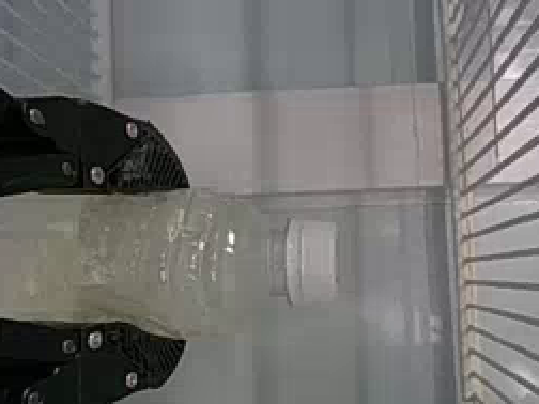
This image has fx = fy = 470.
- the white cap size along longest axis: 3 cm
